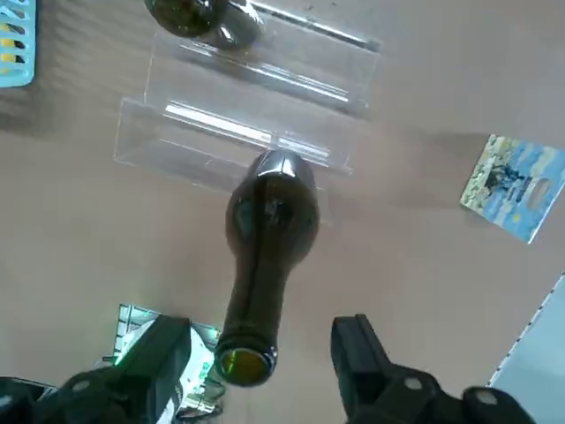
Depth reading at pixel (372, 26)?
Around 491 millimetres.
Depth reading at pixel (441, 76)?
Around 511 millimetres.
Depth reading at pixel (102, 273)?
Around 648 millimetres.
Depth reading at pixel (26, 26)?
Around 484 millimetres.
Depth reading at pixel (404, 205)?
Around 582 millimetres.
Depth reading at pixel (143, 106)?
Around 536 millimetres.
